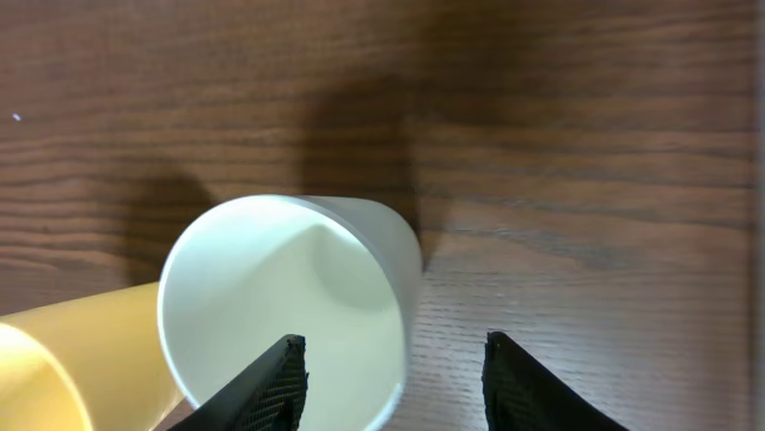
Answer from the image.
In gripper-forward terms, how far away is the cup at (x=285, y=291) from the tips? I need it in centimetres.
~6.5 centimetres

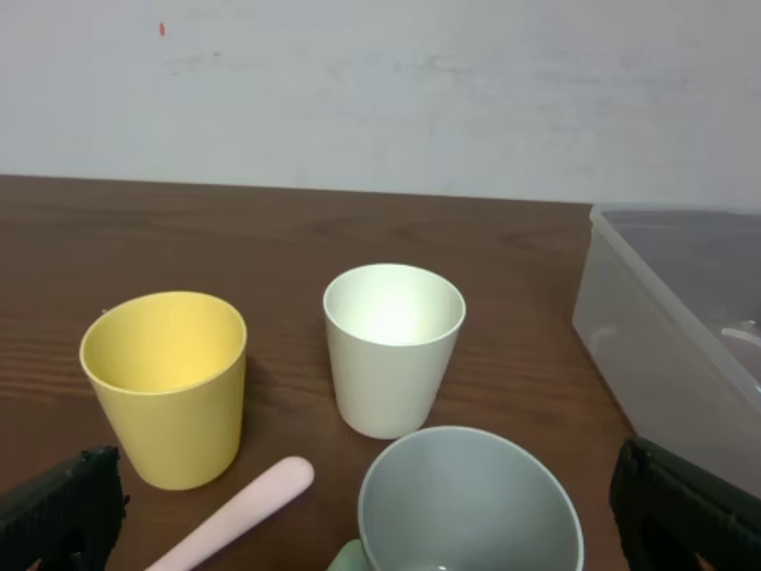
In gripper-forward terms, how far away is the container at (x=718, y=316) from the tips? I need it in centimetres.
~29.0 centimetres

